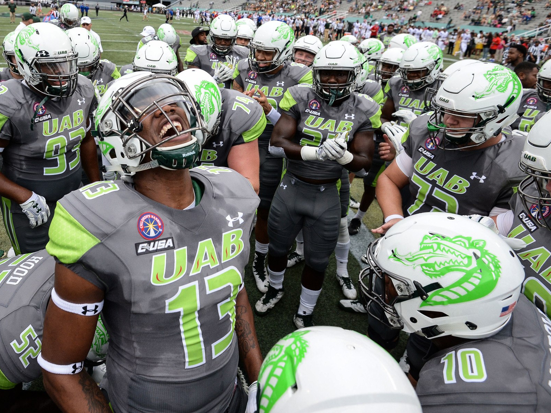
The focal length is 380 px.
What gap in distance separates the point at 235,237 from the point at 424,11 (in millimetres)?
42754

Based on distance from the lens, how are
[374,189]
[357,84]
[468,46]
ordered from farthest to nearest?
[468,46] > [374,189] > [357,84]

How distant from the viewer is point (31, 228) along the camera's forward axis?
308 centimetres

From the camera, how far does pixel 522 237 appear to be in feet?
7.11

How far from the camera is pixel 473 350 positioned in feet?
5.00

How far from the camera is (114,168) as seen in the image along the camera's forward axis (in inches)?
60.9

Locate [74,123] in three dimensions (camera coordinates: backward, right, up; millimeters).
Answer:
(-3179, -1706, 701)

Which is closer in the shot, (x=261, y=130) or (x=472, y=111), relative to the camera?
(x=472, y=111)

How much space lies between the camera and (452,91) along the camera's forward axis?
8.29 ft

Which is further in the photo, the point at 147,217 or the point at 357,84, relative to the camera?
the point at 357,84

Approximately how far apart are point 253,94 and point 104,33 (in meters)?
24.2

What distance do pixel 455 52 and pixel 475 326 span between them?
1162 inches

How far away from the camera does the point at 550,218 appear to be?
2.10 m

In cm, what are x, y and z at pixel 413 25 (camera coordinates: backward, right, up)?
(-2980, 1068, 1402)

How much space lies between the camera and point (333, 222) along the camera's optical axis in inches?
136

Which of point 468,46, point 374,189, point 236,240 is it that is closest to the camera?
point 236,240

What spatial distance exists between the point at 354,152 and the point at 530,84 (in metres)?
5.04

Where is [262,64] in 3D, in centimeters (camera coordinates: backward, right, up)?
(-479, -16, 179)

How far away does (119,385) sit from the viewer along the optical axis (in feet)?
4.99

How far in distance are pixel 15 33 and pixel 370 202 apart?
471cm

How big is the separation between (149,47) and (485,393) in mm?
3821

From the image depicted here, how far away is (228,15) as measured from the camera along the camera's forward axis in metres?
6.48

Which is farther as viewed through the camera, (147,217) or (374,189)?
(374,189)
